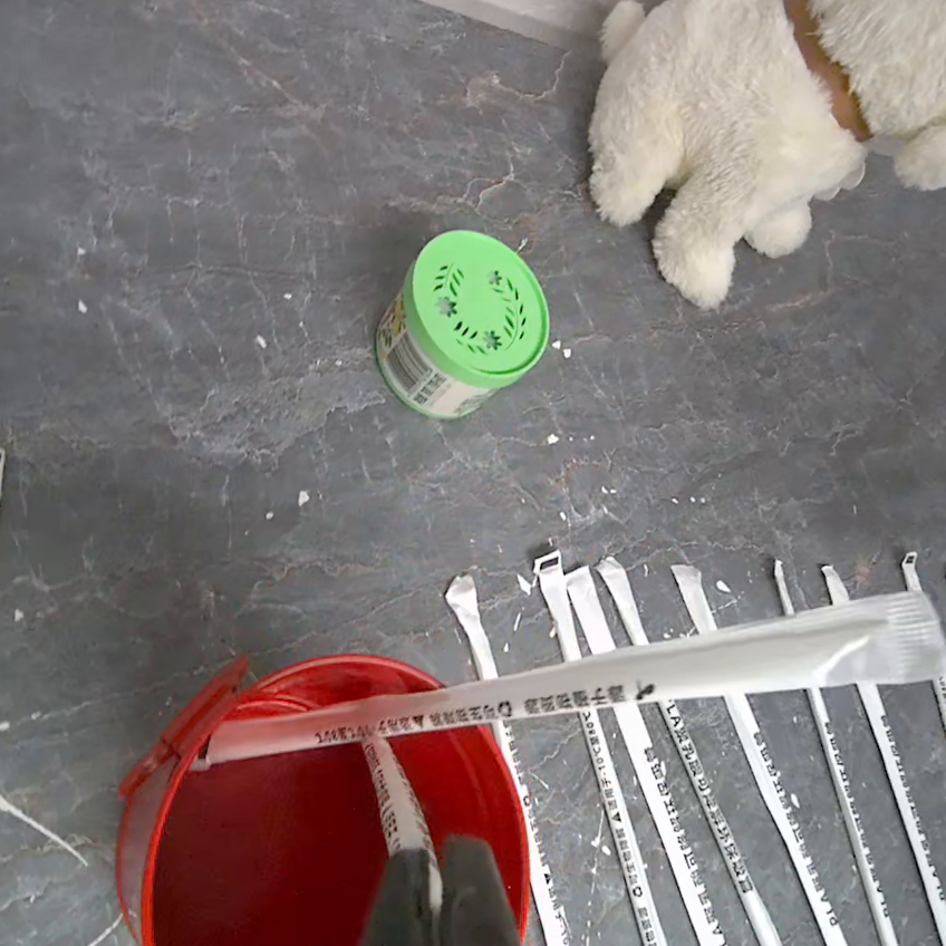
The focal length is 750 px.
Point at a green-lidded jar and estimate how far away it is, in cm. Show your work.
Position in the image: (463, 326)
Edge pixels: (419, 412), (510, 250)
Size in the image = sqrt((510 - 419)^2 + (412 - 250)^2) = 186 px
Real size: about 8.0 cm
Distance from the camera = focal length * real size / size in the image = 750 * 8.0 / 186 = 32.3 cm
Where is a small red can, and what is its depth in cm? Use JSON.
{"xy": [249, 944], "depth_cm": 24.8}
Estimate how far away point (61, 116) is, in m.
0.33
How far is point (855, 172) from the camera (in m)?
0.44
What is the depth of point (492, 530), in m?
0.35
